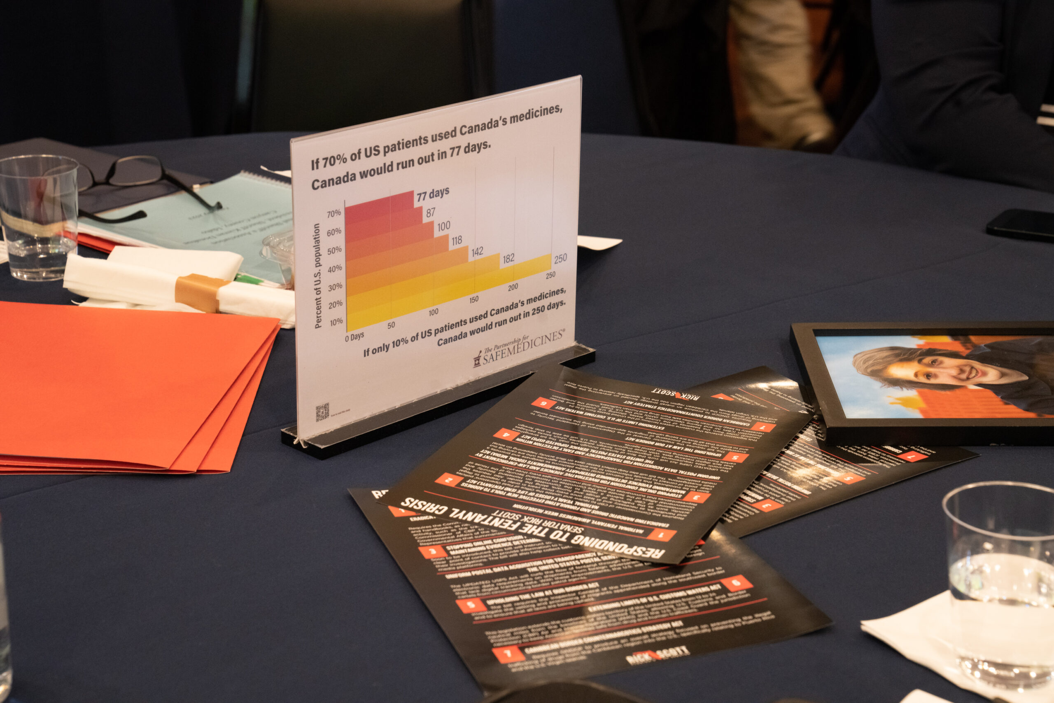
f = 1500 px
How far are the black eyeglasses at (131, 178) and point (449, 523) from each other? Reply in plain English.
Straight-line distance, the black eyeglasses at (131, 178) to point (449, 523): 69.0 cm.

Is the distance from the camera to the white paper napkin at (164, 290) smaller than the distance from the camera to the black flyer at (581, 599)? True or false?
False

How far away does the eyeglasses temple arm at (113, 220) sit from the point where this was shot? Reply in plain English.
As far as I can tell, the eyeglasses temple arm at (113, 220) is 134.4 cm from the camera.

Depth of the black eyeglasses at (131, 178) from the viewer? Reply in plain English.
The scene depth at the black eyeglasses at (131, 178) is 146.0 cm.

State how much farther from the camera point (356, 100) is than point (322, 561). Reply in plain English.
The depth gap between point (322, 561) and the farther point (356, 100) is 100.3 cm.

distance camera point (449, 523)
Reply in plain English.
Point (449, 523) lies at roughly 92.4 cm from the camera.

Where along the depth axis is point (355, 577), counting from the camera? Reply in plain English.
The distance from the camera to point (355, 577) comes out to 88.5 cm.

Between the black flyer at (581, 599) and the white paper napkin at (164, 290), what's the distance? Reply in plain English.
distance from the black flyer at (581, 599) to the white paper napkin at (164, 290) is roughly 47.5 cm

